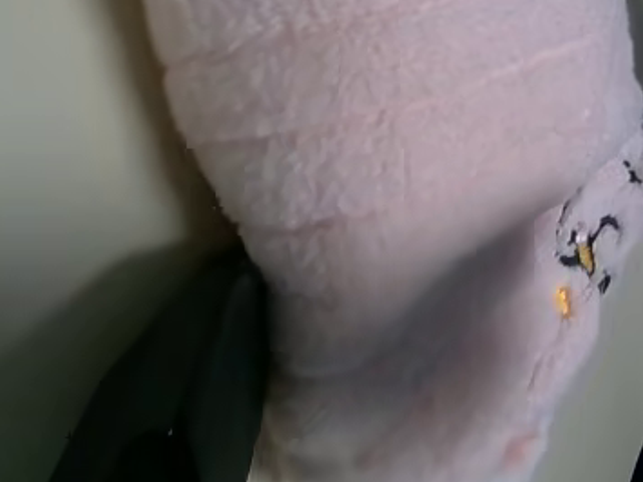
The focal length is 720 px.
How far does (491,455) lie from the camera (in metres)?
0.118

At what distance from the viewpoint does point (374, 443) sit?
118 mm

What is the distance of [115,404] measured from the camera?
0.084 metres

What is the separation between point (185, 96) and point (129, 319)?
0.117ft

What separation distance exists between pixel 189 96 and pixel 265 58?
0.013m

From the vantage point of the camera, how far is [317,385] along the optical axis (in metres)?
0.119

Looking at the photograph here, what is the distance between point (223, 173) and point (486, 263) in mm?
45

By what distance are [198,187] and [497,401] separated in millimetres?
62

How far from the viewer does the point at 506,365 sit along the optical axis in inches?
4.65

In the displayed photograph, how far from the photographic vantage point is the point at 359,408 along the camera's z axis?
11.8 centimetres

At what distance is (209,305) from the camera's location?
9.9cm

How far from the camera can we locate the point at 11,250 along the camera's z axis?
105 mm

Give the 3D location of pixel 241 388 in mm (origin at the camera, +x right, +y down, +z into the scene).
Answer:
(-11, 20, 104)

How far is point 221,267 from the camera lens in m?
0.113

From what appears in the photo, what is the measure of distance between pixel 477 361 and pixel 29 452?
2.61 inches

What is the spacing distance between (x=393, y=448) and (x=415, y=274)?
0.093 ft

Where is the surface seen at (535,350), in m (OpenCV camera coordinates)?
(0.036, 0.019, 0.120)

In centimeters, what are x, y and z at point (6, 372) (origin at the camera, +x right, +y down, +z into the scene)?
(-4.1, 1.7, 10.3)
